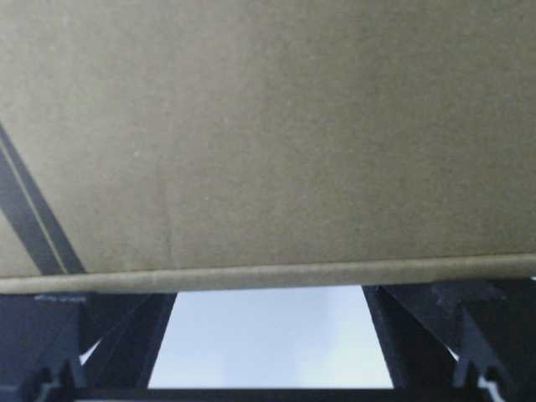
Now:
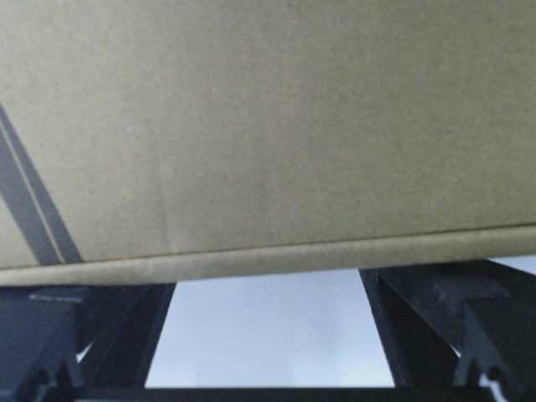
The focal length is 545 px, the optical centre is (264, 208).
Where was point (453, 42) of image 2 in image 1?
out of view
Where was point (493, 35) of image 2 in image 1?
out of view
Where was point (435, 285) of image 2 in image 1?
on the gripper
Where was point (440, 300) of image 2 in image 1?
on the gripper
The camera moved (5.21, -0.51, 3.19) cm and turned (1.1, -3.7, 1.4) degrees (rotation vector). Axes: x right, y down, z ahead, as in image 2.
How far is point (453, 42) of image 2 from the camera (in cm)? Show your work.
Match in image 1: out of view, so can't triangulate
Depth by eye ≈ 7.8 cm
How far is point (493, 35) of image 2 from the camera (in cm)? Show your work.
Match in image 1: out of view, so can't triangulate
Depth by eye ≈ 7.8 cm
